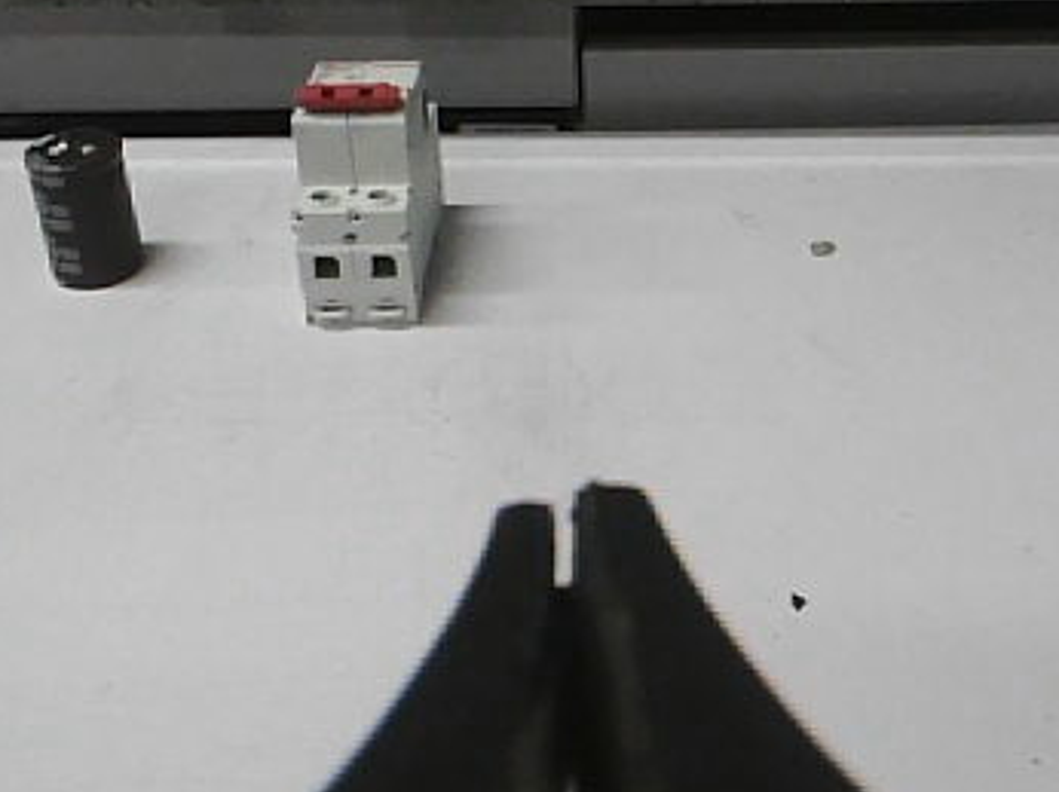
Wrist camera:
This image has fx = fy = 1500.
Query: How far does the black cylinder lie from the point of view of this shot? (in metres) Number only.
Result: 0.481
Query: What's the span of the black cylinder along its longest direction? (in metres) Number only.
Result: 0.052
